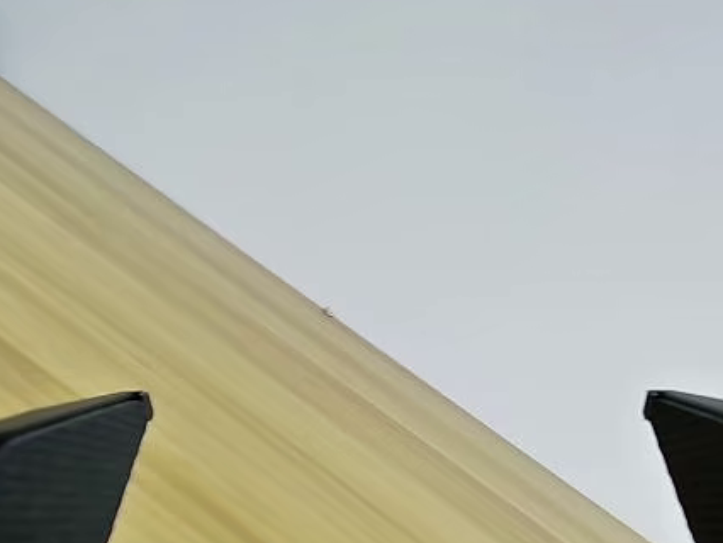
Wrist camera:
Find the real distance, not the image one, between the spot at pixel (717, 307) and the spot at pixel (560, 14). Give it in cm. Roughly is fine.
approx. 41 centimeters
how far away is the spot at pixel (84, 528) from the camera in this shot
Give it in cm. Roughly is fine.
approx. 8 centimeters
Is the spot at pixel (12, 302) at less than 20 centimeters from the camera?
no
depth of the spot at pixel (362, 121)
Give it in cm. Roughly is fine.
approx. 74 centimeters
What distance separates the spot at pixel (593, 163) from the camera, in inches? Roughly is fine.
approx. 26 inches
